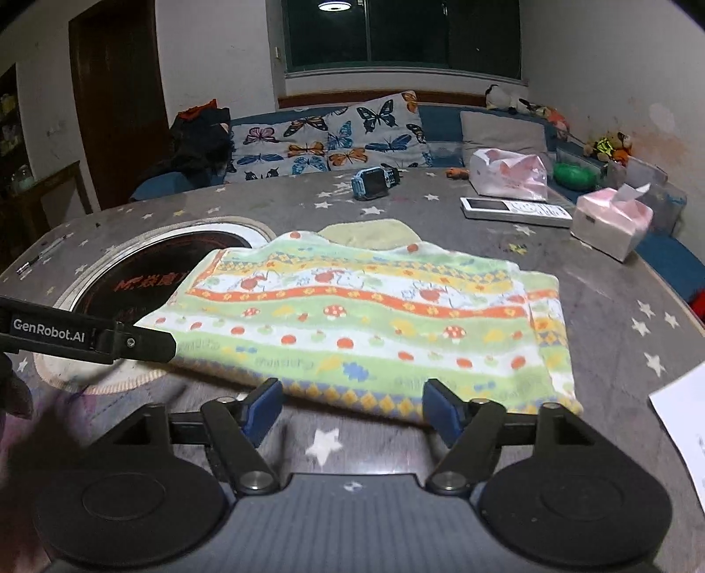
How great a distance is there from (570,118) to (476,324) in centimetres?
250.5

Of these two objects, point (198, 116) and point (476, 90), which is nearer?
point (198, 116)

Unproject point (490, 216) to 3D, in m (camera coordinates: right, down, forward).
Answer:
(0.174, -0.112, 0.377)

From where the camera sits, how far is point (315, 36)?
2007 millimetres

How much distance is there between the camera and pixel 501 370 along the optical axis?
0.176 meters

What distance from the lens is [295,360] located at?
186 mm

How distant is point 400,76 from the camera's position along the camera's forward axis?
2.086 m

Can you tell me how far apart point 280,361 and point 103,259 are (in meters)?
0.394

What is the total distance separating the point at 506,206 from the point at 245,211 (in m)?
0.365

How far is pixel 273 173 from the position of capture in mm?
1648

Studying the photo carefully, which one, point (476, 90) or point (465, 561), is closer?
point (465, 561)

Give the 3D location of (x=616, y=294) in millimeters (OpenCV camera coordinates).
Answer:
(266, -11, 251)

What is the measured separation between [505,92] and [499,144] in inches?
19.98

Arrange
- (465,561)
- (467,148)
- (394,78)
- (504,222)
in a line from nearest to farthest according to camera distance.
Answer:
(465,561) < (504,222) < (467,148) < (394,78)

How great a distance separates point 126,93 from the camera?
161.9 cm

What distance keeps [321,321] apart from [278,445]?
81mm

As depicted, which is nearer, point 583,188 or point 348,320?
point 348,320

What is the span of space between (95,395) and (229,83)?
2.210m

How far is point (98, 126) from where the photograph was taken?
171.7 cm

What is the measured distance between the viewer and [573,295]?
0.254 m

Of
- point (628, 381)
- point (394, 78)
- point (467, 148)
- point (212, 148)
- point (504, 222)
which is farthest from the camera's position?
point (394, 78)

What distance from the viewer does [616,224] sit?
0.935 ft

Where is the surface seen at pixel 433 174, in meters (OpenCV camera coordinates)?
(0.148, -0.238, 0.551)
